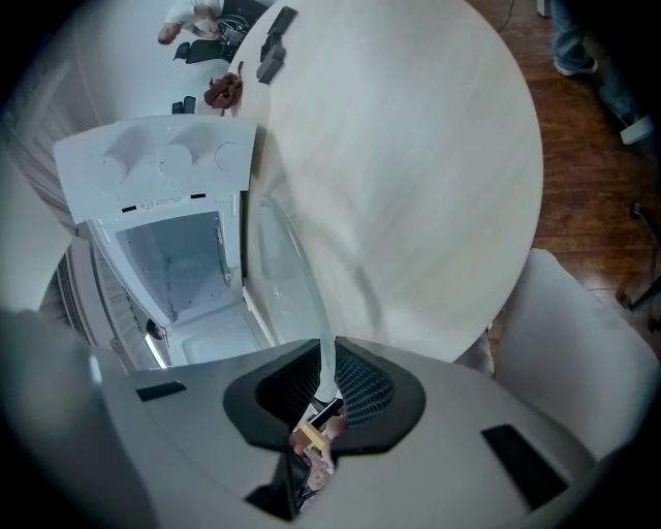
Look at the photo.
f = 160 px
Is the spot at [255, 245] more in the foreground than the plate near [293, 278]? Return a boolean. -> False
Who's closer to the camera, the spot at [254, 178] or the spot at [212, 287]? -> The spot at [254, 178].
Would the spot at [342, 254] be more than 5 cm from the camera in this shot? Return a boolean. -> True
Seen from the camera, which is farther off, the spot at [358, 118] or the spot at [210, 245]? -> The spot at [210, 245].
